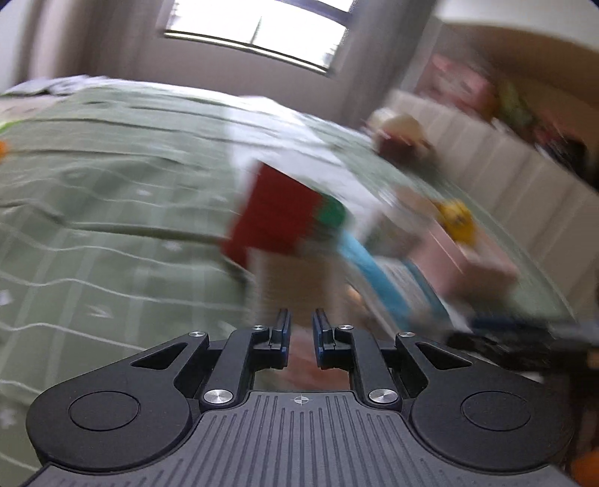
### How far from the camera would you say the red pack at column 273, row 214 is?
23.7 centimeters

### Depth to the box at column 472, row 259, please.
31.5 centimeters

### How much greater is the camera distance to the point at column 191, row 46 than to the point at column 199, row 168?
112.7 centimeters

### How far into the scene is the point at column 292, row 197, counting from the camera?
22.9 centimeters

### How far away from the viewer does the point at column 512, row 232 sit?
67.7 centimeters

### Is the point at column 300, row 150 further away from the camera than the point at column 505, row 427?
yes

